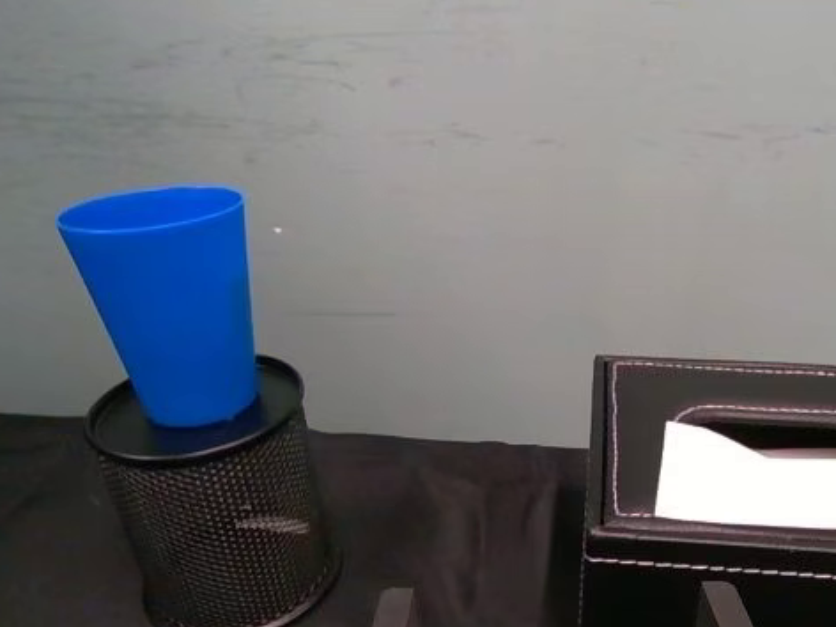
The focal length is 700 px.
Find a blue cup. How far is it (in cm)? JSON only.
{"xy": [160, 257], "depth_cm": 23.3}
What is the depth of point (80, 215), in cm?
25.2
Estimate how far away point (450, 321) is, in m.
0.73
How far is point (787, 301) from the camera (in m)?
0.68
